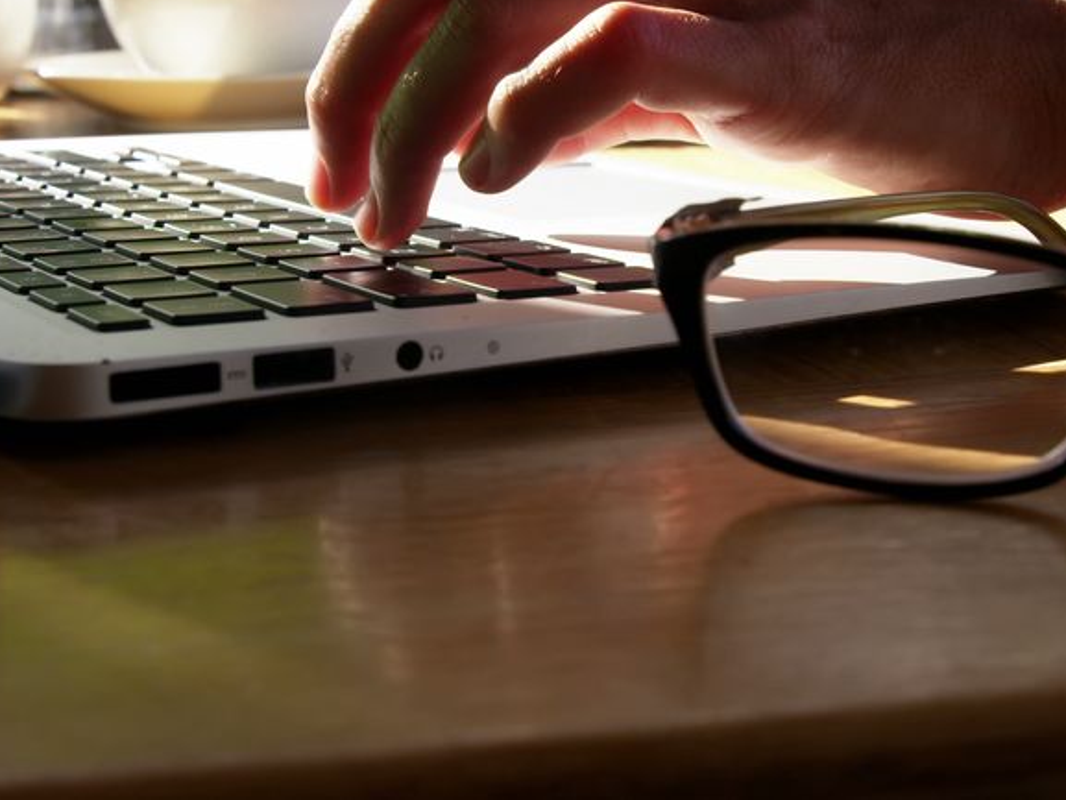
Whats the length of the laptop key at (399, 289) ~2.5 cm
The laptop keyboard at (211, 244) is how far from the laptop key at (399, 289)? ~5.8 cm
